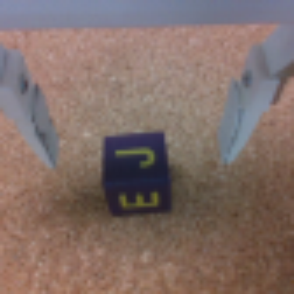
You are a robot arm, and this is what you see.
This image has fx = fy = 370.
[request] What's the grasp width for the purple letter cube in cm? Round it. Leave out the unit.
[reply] 3
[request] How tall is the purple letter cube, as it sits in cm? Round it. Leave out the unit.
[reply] 3
